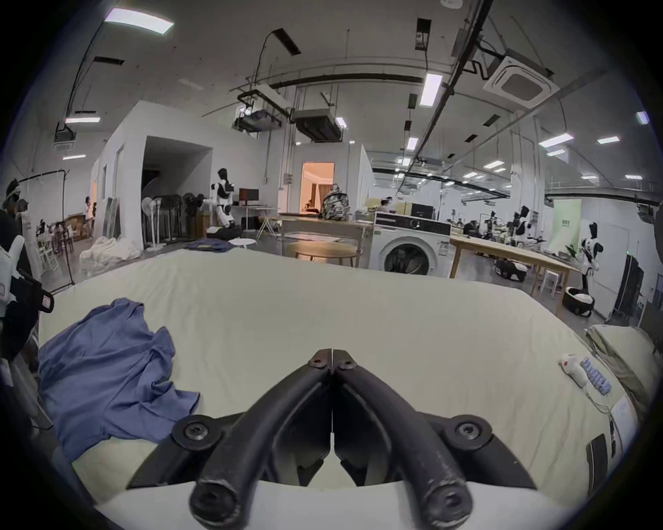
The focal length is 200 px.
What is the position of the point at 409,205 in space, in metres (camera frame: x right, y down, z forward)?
(3.191, -2.438, 7.364)

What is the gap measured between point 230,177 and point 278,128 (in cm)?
231.6

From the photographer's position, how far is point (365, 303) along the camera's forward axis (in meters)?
0.608

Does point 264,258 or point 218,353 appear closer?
point 218,353

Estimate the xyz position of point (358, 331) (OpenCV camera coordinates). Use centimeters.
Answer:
(6.5, 16.2, 45.6)

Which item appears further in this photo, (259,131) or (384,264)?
(259,131)

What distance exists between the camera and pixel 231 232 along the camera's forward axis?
348.1cm

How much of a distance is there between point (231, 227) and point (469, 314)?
13.030ft

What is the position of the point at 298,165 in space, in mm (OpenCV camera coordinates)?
(-1161, -3480, 6244)

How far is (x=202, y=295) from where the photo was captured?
51.5 cm

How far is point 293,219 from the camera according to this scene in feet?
5.264

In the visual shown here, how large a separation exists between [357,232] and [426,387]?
1.374m

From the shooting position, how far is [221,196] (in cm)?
333.7

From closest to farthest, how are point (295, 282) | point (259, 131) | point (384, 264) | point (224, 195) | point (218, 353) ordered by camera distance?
1. point (218, 353)
2. point (295, 282)
3. point (384, 264)
4. point (224, 195)
5. point (259, 131)

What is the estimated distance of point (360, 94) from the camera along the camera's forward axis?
5.197 meters

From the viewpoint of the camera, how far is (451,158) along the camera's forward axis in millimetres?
6982

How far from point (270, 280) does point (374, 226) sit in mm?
945

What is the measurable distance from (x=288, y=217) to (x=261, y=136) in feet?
18.663

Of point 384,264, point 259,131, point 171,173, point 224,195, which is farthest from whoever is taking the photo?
point 259,131

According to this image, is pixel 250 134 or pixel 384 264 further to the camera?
pixel 250 134

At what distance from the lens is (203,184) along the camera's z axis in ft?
13.507

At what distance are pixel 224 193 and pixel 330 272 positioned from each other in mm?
3534

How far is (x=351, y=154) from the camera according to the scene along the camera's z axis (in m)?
5.781
